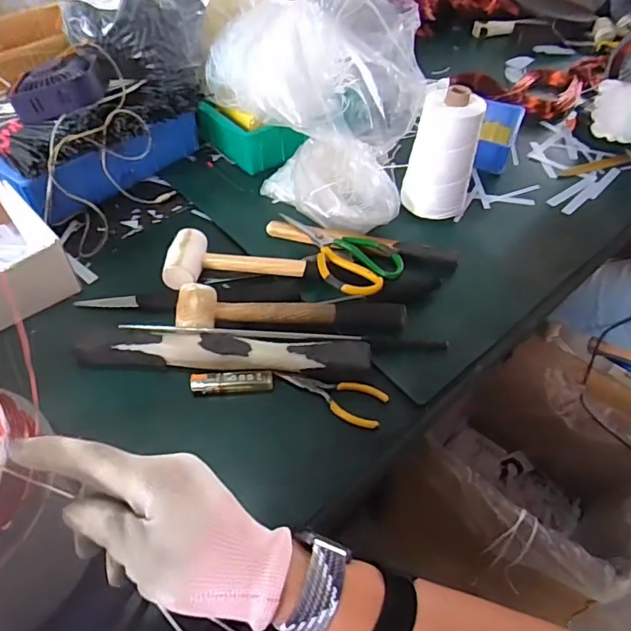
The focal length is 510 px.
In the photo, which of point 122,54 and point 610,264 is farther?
point 610,264

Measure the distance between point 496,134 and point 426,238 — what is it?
1.024ft

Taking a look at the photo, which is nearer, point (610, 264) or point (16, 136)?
point (16, 136)

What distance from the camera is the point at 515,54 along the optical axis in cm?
125.5

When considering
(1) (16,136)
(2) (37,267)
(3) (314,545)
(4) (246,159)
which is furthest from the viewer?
(4) (246,159)

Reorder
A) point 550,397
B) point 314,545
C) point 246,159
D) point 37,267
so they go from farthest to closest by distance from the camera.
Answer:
point 550,397 → point 246,159 → point 37,267 → point 314,545

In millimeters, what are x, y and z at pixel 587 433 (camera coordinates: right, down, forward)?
(512, 222, 956)

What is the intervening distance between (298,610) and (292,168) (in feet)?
1.999

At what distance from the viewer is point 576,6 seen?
1402mm

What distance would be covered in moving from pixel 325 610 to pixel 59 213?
0.659 m

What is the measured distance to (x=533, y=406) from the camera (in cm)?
105.6

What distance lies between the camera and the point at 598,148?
894 millimetres

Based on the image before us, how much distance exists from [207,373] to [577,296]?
2.698 feet

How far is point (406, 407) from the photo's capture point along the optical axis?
1.781ft

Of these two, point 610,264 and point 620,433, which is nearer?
point 620,433

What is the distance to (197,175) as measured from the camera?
0.807 m

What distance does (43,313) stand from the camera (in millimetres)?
609

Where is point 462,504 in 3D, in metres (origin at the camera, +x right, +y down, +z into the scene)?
(0.233, 0.301, 0.807)

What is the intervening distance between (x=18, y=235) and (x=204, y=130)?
14.02 inches

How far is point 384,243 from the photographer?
68.6 cm

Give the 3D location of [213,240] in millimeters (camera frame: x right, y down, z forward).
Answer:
(-141, -104, 706)

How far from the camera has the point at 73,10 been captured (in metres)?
0.718

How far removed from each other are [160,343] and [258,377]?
11.2 centimetres
